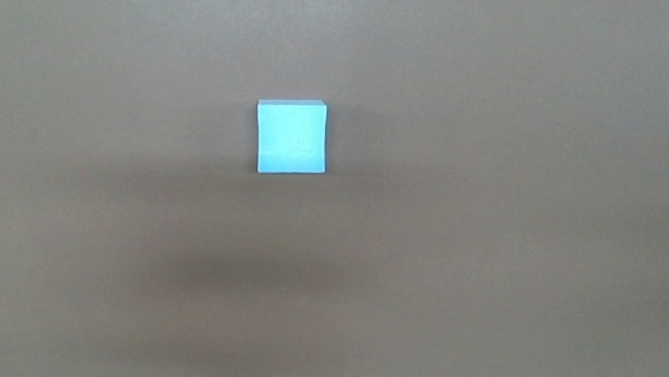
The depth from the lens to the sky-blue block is 47.0 cm.
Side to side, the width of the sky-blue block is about 6.0 cm.
